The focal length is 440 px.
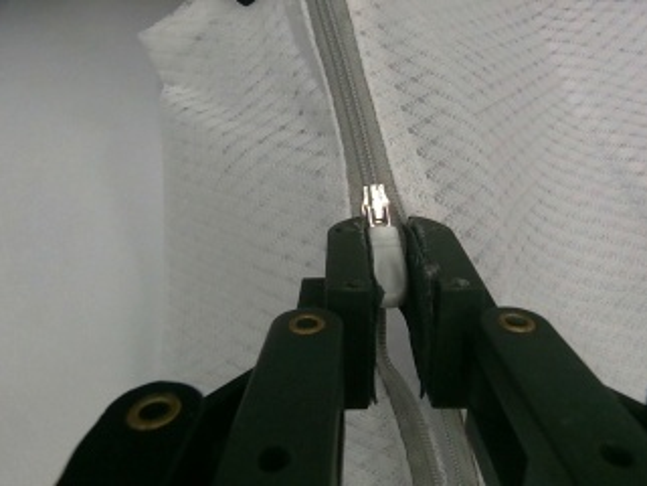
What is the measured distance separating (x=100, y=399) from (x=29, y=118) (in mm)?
150

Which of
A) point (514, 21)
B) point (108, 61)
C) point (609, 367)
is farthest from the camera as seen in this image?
point (108, 61)

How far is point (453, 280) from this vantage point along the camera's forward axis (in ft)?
0.25

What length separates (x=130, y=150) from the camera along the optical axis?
20.3 cm

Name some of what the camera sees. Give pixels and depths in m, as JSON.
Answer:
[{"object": "grey zipper", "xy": [338, 92], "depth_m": 0.128}]

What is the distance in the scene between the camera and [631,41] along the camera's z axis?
184 millimetres

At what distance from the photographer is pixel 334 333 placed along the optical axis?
2.71 inches

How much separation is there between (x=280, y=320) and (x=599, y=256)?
126 mm

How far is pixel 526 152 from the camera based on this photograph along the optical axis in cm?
16.4

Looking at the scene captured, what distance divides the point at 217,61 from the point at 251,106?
0.03 metres

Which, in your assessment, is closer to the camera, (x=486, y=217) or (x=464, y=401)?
(x=464, y=401)

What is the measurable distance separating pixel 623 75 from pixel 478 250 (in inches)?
4.59

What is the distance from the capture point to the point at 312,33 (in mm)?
138

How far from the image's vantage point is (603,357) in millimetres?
130

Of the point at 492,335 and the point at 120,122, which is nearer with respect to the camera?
the point at 492,335

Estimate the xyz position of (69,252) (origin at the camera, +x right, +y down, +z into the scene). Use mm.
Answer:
(-101, 4, 184)

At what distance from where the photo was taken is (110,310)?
0.17 metres

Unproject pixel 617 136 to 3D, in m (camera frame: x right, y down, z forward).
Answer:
(0.118, -0.043, 0.165)
